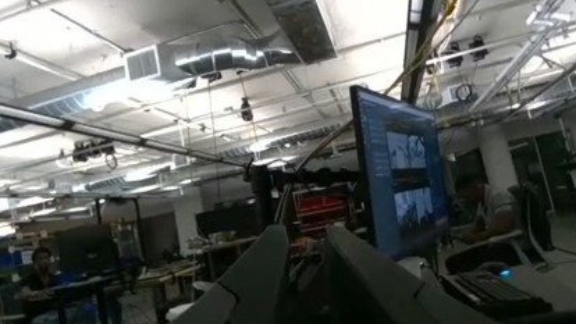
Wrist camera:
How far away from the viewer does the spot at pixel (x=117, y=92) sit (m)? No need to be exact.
About 3.59 m.
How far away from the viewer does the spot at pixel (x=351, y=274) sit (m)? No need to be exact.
About 0.08 m.
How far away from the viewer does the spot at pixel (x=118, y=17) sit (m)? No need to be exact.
About 3.22 m.
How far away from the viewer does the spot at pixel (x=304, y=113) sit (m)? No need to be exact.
About 5.38 m.
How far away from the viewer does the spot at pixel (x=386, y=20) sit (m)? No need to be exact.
About 3.67 m.
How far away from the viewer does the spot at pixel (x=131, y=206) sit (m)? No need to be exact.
About 5.30 m.
